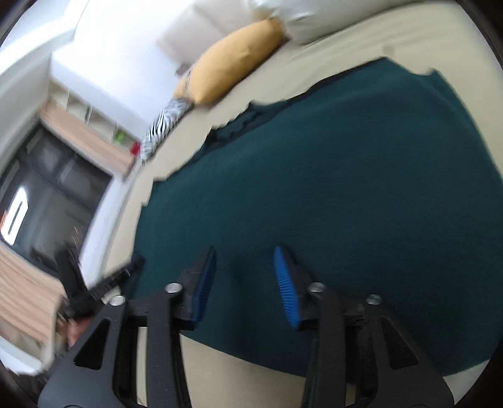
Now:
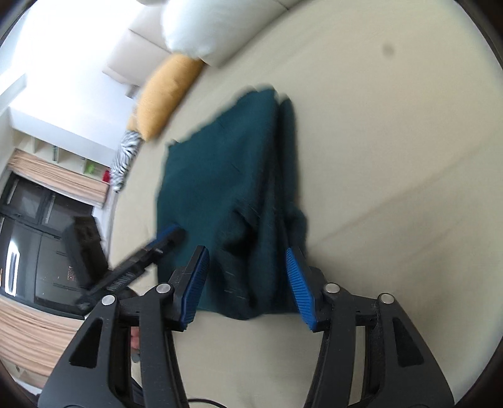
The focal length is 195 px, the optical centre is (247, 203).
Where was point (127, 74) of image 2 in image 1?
[180, 50]
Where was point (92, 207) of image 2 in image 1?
[111, 178]
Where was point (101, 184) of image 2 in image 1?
[127, 155]
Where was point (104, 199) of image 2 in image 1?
[126, 172]
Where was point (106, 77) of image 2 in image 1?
[158, 48]
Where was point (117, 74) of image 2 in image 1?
[171, 47]
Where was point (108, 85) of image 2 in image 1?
[158, 58]
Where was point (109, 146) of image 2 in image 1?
[145, 117]
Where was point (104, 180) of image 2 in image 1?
[132, 151]
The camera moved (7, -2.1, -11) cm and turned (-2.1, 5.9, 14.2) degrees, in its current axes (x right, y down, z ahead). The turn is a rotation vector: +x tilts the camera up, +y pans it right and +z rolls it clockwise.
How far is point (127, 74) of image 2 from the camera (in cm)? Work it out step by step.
Match in image 1: (180, 50)
Lens distortion: too large to triangulate
Depth ≈ 131.6 cm
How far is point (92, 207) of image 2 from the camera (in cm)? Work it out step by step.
Match in image 1: (111, 178)
Lens distortion: too large to triangulate
Depth ≈ 233.9 cm
